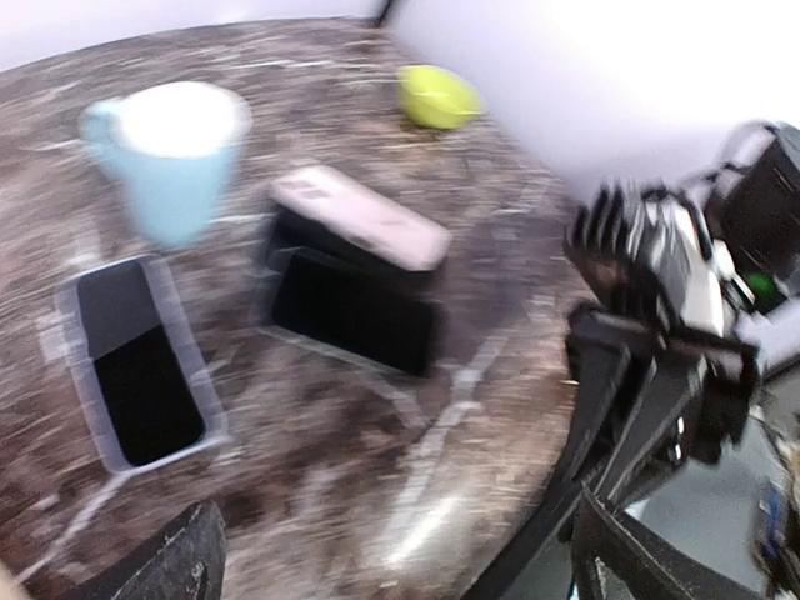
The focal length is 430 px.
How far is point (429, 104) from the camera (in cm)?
51.4
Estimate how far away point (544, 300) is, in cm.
46.3
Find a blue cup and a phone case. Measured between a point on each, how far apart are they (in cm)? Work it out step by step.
Blue cup: pixel (168, 140), depth ~ 22.8 cm
Phone case: pixel (320, 194), depth ~ 39.4 cm
Gap across the image ~ 7.1 cm
Depth gap = 39.4 - 22.8 = 16.6 cm
Total distance = sqrt(gap across the image**2 + depth gap**2) = sqrt(7.1**2 + 16.6**2) = 18.1 cm
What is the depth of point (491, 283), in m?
0.441
